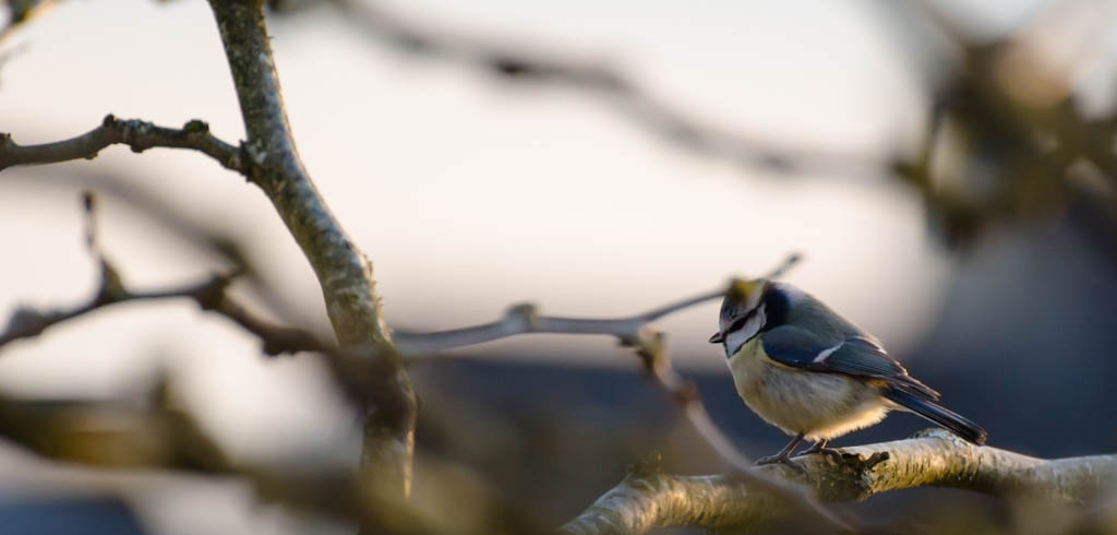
**Question:** Tell me how long the blue tit is, end to end.
**Answer:** 10.5 centimetres

**Question:** camera to the blue tit distance pls
**Answer:** 66.7 centimetres

**Question:** Can you estimate how wide the blue tit actually is?
**Answer:** 5.9 centimetres

